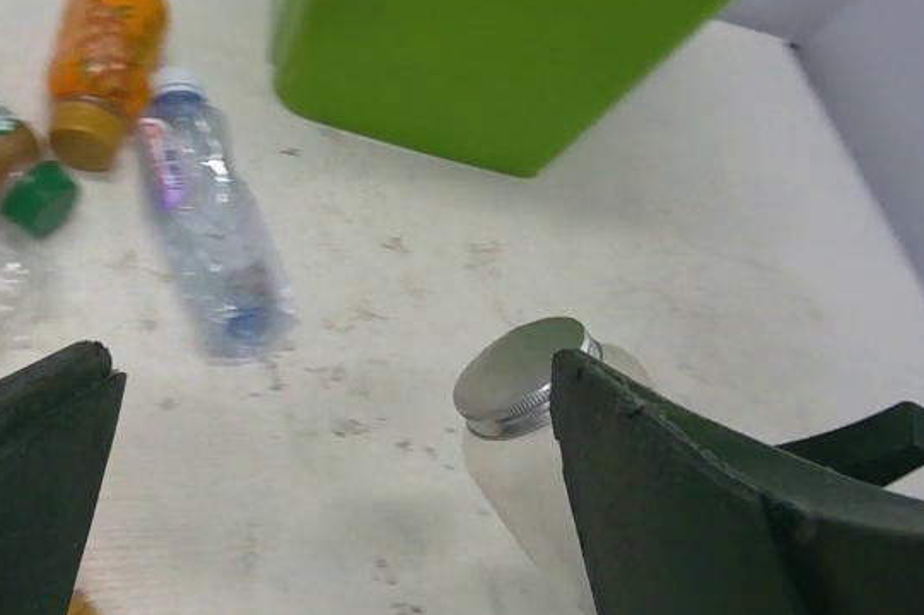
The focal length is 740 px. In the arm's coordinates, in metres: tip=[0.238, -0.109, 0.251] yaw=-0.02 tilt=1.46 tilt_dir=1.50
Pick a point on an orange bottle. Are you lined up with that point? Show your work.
Orange bottle: pixel (115, 17)
Spot straight below the gripper: (147, 570)
Gap right in the picture ≈ -0.071 m
Gap up in the picture ≈ 0.279 m
Picture right, in the arm's axes = (cos(yaw), sin(yaw)) = (cos(-0.02), sin(-0.02)) = (1.000, -0.020)
Picture up, in the arm's axes = (-sin(yaw), cos(yaw)) = (0.020, 1.000)
Move = gap right * picture right + gap up * picture up = -0.071 * (1.000, -0.020) + 0.279 * (0.020, 1.000) = (-0.065, 0.280) m
New position = tip + move = (0.238, -0.109) + (-0.065, 0.280) = (0.173, 0.171) m
Length of the move = sqrt((-0.065)^2 + 0.280^2) = 0.287 m
Lined up (within 0.02 m)? 0.287 >= 0.02, so no
